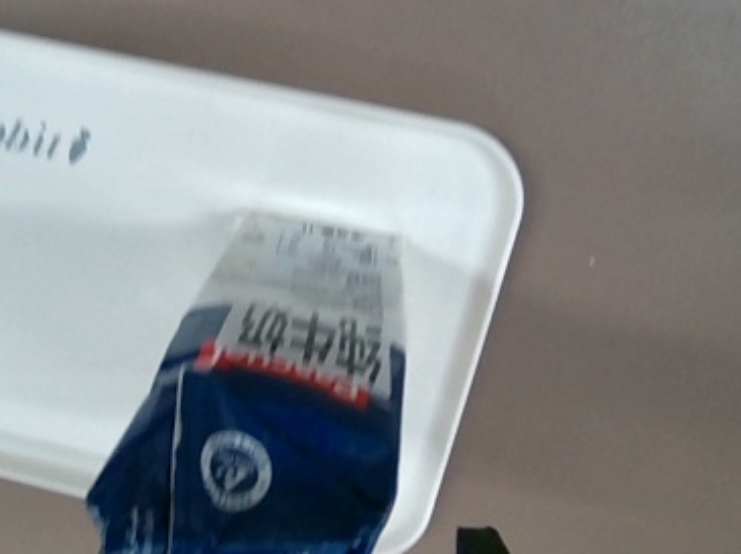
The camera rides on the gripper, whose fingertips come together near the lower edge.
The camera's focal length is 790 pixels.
(1) For the milk carton at (x=262, y=477), what's the left/right correction for the gripper?
Solution: 0.8 cm to the right
(2) How far forward of the tool tip is the milk carton at (x=262, y=477), along the tool axis?
Solution: 1.3 cm
